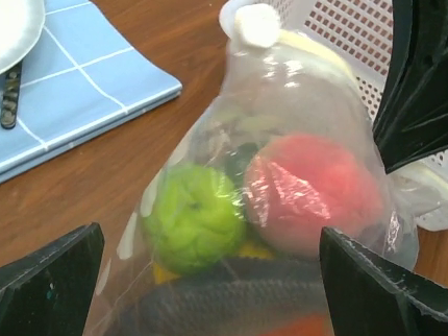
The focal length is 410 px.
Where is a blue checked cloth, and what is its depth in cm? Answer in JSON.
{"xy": [88, 82], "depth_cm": 40.9}
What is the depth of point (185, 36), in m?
0.502
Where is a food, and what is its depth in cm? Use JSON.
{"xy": [305, 183], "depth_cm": 19.0}
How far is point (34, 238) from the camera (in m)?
0.312
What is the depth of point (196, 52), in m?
0.491
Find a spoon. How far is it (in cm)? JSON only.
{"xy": [11, 80], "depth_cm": 37.3}
